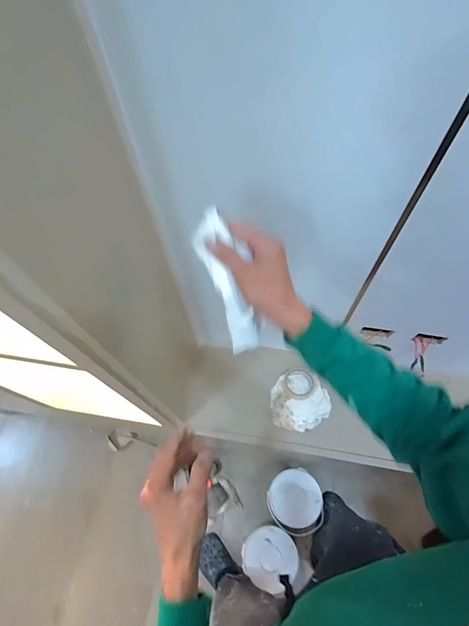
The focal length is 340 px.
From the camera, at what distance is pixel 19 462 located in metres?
1.47

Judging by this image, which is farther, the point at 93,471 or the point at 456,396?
the point at 93,471

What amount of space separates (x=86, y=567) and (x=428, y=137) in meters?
1.64

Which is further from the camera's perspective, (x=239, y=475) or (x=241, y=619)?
(x=239, y=475)

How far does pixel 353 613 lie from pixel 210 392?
0.70m

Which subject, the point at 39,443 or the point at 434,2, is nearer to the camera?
the point at 434,2

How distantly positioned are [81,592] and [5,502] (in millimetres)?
482

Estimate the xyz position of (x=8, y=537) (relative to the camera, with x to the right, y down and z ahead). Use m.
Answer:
(-0.888, 0.882, 1.355)

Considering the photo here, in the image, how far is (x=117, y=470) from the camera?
141.7 cm

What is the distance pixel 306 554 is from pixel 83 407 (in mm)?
976

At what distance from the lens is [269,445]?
97.7 cm

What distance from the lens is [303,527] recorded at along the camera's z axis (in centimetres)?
114.2

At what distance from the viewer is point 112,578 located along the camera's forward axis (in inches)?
50.57

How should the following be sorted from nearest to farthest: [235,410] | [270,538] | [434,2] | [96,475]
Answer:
[434,2] → [235,410] → [270,538] → [96,475]

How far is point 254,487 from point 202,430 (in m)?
0.58

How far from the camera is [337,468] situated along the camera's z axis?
1.45 m

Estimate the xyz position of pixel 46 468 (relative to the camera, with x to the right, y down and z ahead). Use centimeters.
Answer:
(-78.8, 65.1, 143.9)

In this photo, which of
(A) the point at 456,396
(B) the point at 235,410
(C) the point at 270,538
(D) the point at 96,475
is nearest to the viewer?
(B) the point at 235,410

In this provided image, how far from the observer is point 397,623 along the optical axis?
0.896ft

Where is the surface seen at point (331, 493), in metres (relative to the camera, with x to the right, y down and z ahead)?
(0.376, 0.700, 1.335)

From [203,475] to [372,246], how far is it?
17.86 inches

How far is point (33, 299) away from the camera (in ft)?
1.11

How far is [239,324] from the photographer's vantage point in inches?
17.39
